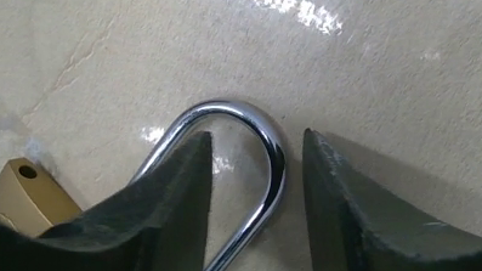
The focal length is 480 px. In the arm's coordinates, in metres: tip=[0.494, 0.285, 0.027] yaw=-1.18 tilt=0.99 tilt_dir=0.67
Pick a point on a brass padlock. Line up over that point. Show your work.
Brass padlock: at (26, 198)
Spot straight below the gripper: (268, 139)
Error right in the picture ≈ -0.094 m
Error up in the picture ≈ -0.024 m
Picture right, in the arm's axes = (cos(yaw), sin(yaw)) = (cos(-1.18), sin(-1.18)) = (0.381, -0.925)
Picture up, in the arm's axes = (-sin(yaw), cos(yaw)) = (0.925, 0.381)
Move = error right * picture right + error up * picture up = -0.094 * (0.381, -0.925) + (-0.024) * (0.925, 0.381) = (-0.058, 0.078) m
Target = tip + move = (0.494, 0.285) + (-0.058, 0.078) = (0.436, 0.363) m
Distance to move = sqrt((-0.058)^2 + 0.078^2) = 0.097 m
Already lined up (within 0.02 m)? 0.097 >= 0.02, so no
